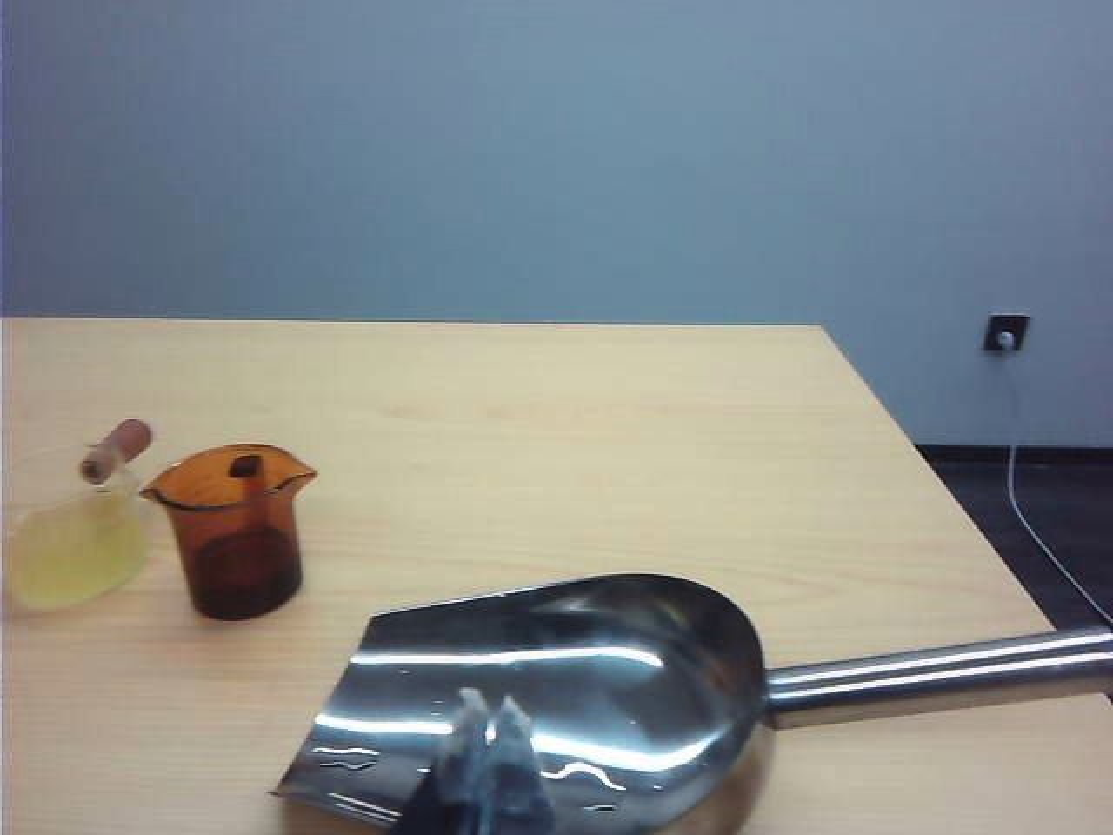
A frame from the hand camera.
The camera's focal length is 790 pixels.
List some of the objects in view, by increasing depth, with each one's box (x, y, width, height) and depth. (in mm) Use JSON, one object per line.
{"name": "metal scoop", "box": [277, 574, 836, 261], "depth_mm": 292}
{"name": "amber glass beaker", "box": [141, 444, 176, 175], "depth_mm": 335}
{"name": "clear glass beaker", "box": [3, 444, 143, 167], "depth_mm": 358}
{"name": "black wall socket", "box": [983, 315, 47, 36], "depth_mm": 1890}

